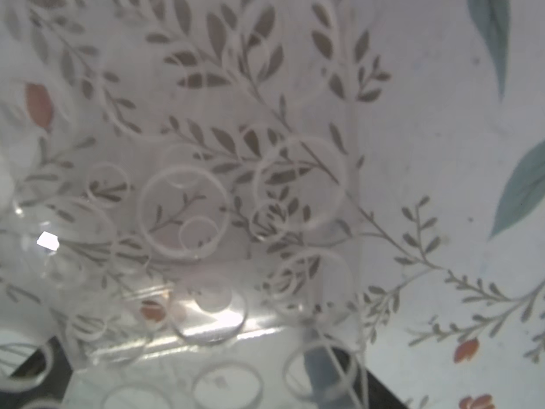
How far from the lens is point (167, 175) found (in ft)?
0.242

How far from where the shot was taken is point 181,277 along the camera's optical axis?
0.284 ft

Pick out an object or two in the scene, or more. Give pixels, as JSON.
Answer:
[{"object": "clear tube rack", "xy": [221, 395]}]

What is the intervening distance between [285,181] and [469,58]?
0.052 m

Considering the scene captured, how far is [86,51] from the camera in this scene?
0.189 feet

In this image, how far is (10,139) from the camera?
59mm

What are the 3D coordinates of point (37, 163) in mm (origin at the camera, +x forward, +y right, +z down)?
(63, -60, -10)

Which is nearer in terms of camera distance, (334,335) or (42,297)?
(42,297)

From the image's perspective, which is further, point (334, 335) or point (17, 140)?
point (334, 335)

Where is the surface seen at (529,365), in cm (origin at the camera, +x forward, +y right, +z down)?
(13.6, 8.6, 5.2)

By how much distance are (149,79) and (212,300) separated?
0.064 metres

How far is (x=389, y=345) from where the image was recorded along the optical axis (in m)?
0.117

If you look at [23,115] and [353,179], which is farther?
[353,179]

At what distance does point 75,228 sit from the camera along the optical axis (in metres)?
0.072

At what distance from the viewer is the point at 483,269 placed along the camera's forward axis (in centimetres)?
11.3

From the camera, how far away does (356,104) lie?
0.081 meters

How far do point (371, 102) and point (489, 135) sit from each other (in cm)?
3.4
